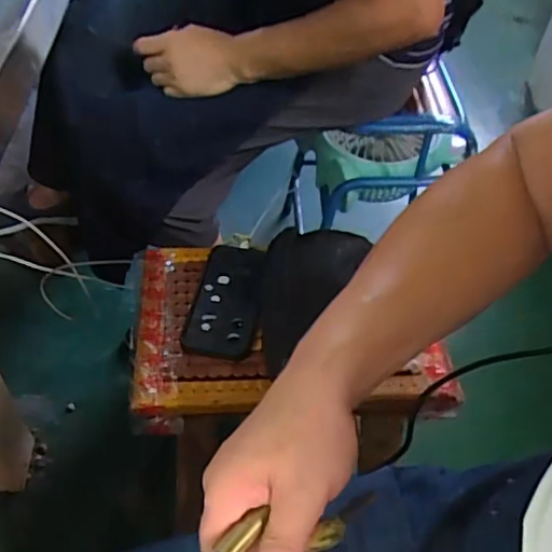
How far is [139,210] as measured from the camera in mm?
1006

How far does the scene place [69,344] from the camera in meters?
1.289

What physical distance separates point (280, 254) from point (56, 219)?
791 mm

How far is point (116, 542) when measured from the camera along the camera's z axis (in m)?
1.022

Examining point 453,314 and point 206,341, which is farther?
point 206,341

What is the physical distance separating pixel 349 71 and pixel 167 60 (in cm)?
25.4

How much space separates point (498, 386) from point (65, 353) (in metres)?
0.917

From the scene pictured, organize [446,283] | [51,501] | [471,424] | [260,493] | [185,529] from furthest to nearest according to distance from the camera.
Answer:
[51,501] → [185,529] → [471,424] → [446,283] → [260,493]

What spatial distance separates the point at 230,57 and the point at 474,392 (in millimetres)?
546

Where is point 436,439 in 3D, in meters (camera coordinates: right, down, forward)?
(0.176, 0.184, 0.677)

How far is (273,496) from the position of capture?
0.999 feet

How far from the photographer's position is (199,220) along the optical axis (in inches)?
41.11

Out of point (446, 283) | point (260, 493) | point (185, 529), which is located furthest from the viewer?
point (185, 529)

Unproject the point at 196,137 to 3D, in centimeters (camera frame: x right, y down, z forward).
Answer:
(-12.3, -20.4, 92.5)

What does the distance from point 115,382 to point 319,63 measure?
756mm

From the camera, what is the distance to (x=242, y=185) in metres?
1.365

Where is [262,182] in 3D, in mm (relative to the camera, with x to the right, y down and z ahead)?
(-36, -201, 1370)

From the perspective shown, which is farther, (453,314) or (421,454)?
(421,454)

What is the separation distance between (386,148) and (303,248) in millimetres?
558

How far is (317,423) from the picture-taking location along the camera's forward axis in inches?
12.27

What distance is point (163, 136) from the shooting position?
908mm

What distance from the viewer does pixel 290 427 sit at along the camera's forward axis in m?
0.311

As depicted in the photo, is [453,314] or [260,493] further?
[453,314]
